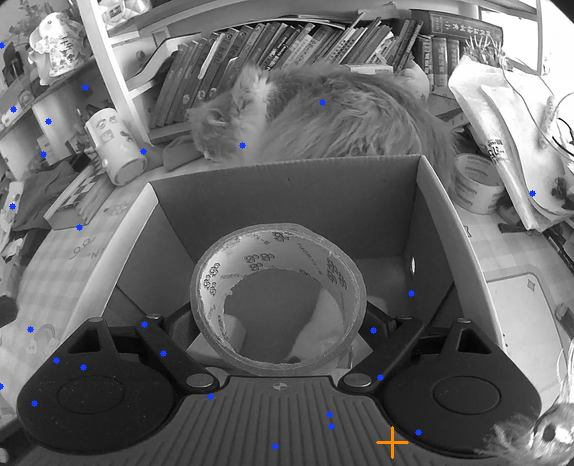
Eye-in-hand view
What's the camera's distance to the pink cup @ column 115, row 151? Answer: The camera is separated from the pink cup @ column 115, row 151 by 425 millimetres.
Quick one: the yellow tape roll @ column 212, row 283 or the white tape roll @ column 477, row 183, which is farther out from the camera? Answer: Depth comparison of the white tape roll @ column 477, row 183 and the yellow tape roll @ column 212, row 283: the farther is the white tape roll.
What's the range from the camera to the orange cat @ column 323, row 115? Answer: The depth of the orange cat @ column 323, row 115 is 273 millimetres.
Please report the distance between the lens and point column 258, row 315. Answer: The distance from the camera to point column 258, row 315 is 243 millimetres.
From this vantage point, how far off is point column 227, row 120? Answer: Seen from the camera, point column 227, row 120 lies at a depth of 373 millimetres.
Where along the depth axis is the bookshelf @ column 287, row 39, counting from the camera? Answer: The camera sees the bookshelf @ column 287, row 39 at a depth of 420 millimetres.
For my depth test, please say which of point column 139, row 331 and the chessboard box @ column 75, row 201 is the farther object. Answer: Measured from the camera, the farther of point column 139, row 331 and the chessboard box @ column 75, row 201 is the chessboard box @ column 75, row 201.
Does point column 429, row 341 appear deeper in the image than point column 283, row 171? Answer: No.
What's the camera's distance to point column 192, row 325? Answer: Point column 192, row 325 lies at roughly 112 millimetres from the camera.
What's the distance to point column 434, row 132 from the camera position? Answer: Point column 434, row 132 appears at a camera distance of 257 millimetres.
